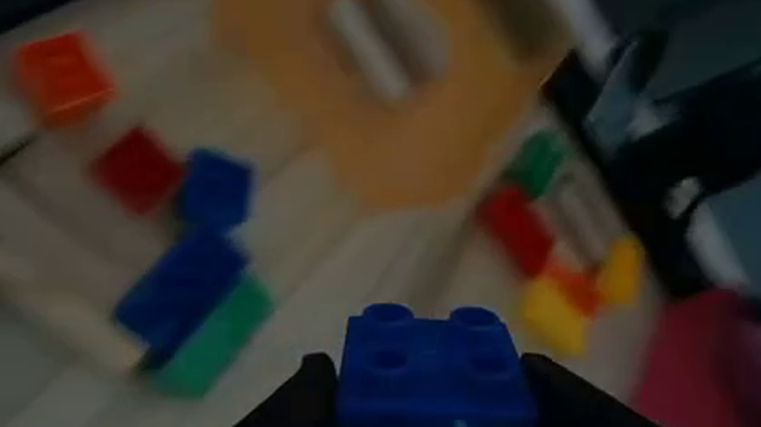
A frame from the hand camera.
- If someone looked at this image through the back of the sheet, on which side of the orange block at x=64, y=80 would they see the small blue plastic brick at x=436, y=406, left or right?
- Left.
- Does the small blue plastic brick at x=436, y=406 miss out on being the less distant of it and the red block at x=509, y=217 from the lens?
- No.
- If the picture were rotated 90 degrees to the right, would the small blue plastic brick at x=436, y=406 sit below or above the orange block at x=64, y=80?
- Below.
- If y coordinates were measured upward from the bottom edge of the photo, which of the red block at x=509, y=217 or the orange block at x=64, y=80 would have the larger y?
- The orange block.
